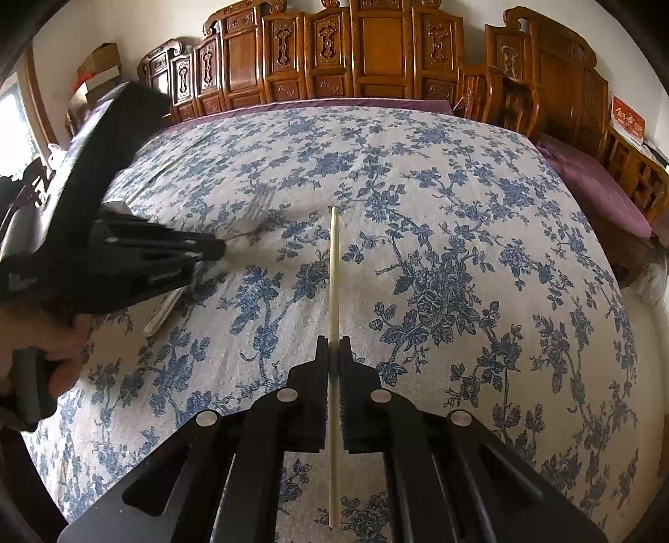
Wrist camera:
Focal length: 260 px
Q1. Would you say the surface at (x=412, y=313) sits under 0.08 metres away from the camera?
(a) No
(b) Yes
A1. (a)

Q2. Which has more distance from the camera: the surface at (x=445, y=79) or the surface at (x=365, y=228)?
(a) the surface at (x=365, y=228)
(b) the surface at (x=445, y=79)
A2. (b)

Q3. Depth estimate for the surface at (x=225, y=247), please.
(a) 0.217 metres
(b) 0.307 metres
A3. (a)

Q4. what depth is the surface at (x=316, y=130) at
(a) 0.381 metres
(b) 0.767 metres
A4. (a)

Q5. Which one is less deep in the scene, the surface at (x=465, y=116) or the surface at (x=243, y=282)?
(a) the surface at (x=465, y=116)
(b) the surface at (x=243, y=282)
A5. (b)

